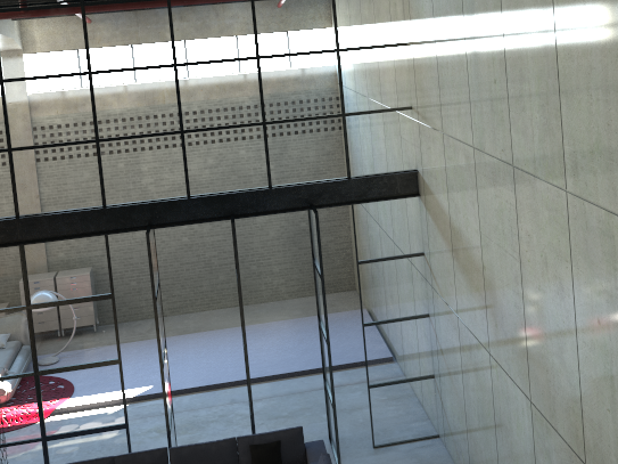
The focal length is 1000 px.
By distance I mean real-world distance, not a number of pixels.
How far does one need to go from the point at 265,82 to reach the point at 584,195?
6712mm

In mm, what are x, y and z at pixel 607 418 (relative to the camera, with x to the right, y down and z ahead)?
(2272, 1418, 7695)

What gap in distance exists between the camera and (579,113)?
7319 millimetres

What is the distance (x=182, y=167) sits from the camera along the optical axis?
13.5m

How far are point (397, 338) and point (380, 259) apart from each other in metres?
1.16

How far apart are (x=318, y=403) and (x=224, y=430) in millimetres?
1539

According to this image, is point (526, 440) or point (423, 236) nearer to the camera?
point (526, 440)

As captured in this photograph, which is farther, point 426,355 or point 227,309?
point 227,309

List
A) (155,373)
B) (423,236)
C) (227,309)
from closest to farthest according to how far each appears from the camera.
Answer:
(423,236) → (155,373) → (227,309)

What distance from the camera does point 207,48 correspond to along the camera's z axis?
13.2 metres

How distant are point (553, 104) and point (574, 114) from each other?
1.47 feet

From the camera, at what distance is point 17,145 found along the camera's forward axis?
13.2m

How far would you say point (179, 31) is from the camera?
13.1m

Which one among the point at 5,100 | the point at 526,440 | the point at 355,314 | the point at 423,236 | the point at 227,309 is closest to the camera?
the point at 526,440

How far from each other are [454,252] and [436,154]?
4.14 feet

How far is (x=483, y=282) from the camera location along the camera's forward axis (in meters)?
11.0

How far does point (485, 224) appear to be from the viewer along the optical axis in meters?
10.5

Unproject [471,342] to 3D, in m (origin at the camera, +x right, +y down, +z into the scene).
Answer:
(1.91, 1.29, 11.88)

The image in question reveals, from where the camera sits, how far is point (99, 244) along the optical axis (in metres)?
13.6

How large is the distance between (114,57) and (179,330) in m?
8.93

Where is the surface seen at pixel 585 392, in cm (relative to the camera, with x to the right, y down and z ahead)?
(222, 129, 810)

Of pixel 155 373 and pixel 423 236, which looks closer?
pixel 423 236

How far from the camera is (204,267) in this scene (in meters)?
21.9
